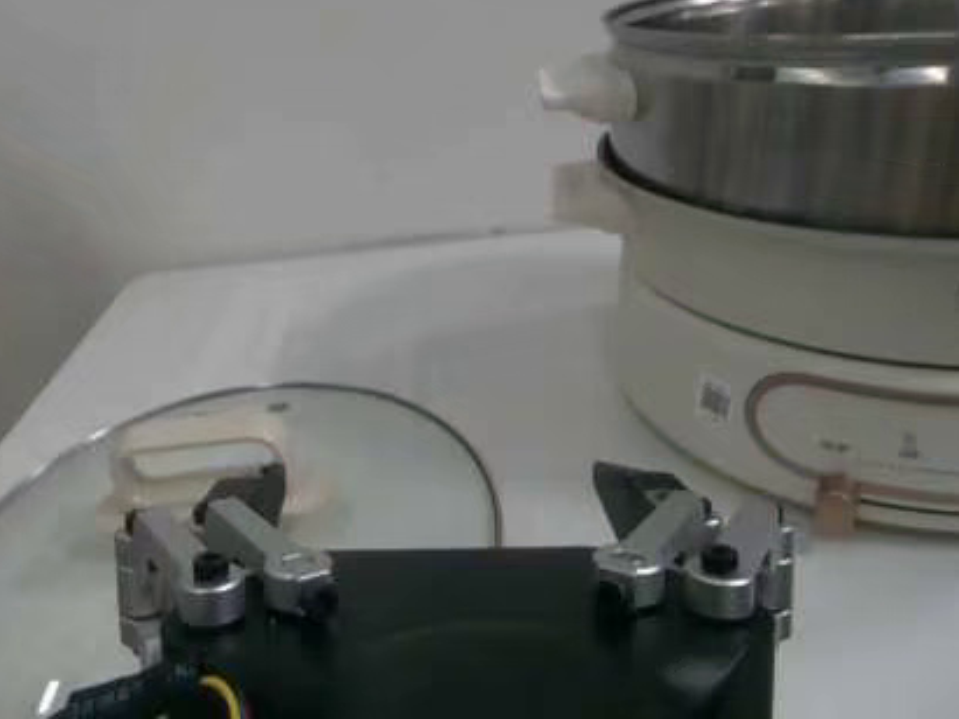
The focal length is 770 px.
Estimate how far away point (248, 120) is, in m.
0.701
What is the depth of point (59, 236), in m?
0.749
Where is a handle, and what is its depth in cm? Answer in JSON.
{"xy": [589, 87], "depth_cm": 37.0}
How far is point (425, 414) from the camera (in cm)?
46.9
